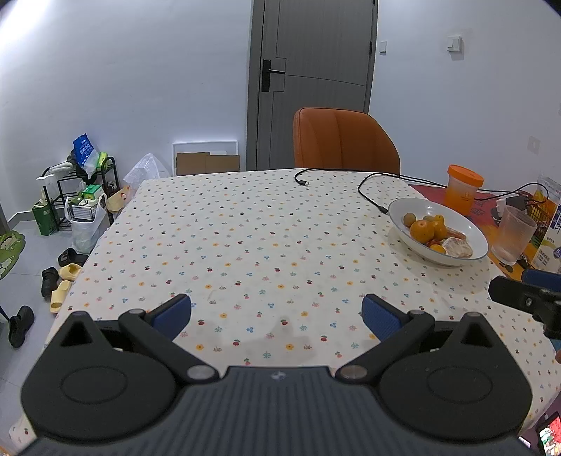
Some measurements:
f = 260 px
Euclidean the spot at (243, 158)–the spot at (166, 216) (cm): 145.0
the spot at (406, 331) ↔ the spot at (350, 143) distance (cm): 88.3
the spot at (495, 225) → the spot at (189, 187) length (cm): 79.0
the spot at (495, 225) depth estimate (cm): 52.4
the spot at (406, 331) z distance from camera (cm): 7.8
